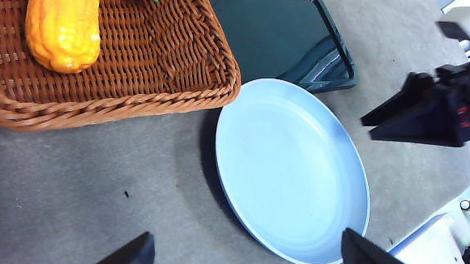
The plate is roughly 20 centimeters across.
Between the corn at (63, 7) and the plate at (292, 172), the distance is 26 centimeters.
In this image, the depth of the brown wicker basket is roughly 34 centimeters.
